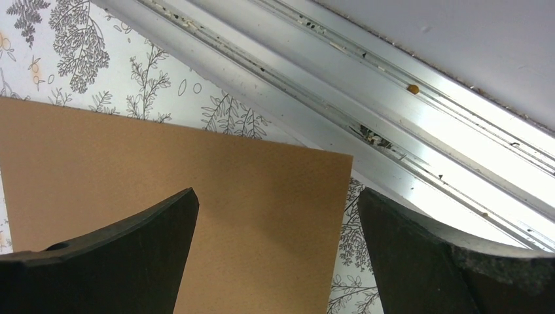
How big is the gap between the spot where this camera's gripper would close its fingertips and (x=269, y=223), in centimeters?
3.9

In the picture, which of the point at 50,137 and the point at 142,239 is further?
the point at 50,137

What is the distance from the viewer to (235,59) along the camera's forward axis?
16.7cm

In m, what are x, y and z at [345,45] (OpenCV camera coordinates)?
(0.034, -0.060, 0.148)

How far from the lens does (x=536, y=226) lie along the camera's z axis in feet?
0.45

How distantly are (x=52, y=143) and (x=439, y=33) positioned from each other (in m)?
0.28

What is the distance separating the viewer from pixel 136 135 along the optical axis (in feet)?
0.66

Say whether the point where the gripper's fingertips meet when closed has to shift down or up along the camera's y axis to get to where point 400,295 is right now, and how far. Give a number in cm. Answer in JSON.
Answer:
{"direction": "down", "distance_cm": 3.0}

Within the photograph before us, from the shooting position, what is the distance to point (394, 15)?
13.9 centimetres

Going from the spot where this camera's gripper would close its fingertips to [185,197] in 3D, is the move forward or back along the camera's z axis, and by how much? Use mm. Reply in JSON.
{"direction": "back", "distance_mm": 19}

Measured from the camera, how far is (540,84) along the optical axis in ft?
0.41

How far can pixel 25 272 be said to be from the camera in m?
0.05

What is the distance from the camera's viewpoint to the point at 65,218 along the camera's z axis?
0.803ft

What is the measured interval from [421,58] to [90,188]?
0.822ft

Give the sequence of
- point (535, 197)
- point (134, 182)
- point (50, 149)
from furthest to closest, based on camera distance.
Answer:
1. point (50, 149)
2. point (134, 182)
3. point (535, 197)

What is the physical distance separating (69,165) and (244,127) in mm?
163

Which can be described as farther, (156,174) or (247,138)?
(156,174)

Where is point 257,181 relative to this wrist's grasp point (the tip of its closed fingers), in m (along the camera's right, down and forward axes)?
(-0.013, -0.005, 0.028)

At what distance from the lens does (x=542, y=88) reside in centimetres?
12.5

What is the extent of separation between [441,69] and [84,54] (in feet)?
0.75

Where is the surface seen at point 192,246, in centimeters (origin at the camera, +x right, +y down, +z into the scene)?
(-6.4, 6.3, 20.5)

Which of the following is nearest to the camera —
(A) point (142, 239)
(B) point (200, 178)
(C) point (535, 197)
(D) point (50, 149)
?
(A) point (142, 239)

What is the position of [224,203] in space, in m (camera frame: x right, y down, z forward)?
(-0.037, 0.029, 0.189)

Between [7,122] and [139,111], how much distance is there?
14.5 cm

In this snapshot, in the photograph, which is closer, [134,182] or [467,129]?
[467,129]

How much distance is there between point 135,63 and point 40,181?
151 millimetres

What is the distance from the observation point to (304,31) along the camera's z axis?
15.3 cm
